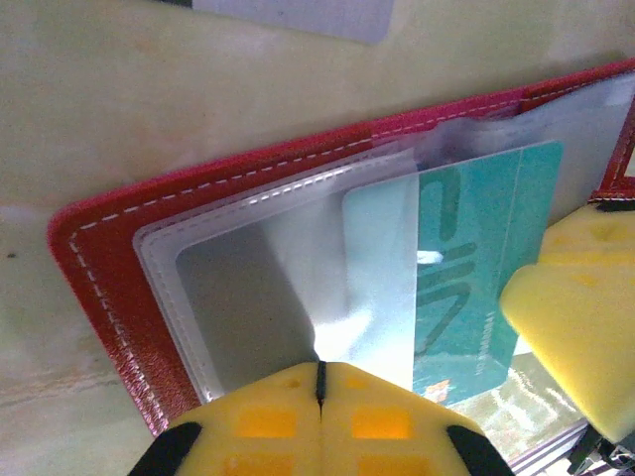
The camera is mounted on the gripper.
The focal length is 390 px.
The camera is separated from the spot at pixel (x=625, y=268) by 9.5 cm.
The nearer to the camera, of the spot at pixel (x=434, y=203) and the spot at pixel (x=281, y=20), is the spot at pixel (x=281, y=20).
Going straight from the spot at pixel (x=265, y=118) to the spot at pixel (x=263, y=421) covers 5.5 cm.
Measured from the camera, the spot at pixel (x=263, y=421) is 7.1 cm away.
